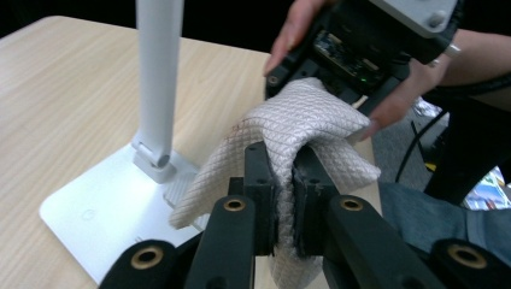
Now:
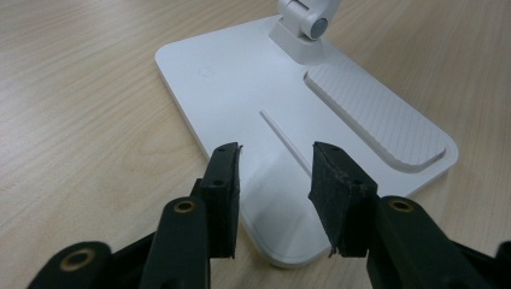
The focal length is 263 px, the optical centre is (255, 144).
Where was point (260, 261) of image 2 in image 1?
out of view
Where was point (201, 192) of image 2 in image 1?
on the gripper
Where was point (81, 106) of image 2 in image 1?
out of view
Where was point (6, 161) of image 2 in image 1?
out of view
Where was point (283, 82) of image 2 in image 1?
[149, 205]
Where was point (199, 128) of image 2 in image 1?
[91, 270]
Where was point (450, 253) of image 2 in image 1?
on the gripper
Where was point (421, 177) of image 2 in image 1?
hidden
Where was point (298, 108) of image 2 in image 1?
[162, 225]
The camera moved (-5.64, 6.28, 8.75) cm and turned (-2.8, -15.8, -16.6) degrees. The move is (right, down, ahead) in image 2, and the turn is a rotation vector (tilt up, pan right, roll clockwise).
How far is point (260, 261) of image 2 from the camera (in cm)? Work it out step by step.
In image 1: out of view, so can't triangulate
Estimated depth: about 11.4 cm
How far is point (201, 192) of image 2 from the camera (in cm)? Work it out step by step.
In image 1: it moves with the camera, so can't triangulate
Estimated depth: about 7.1 cm
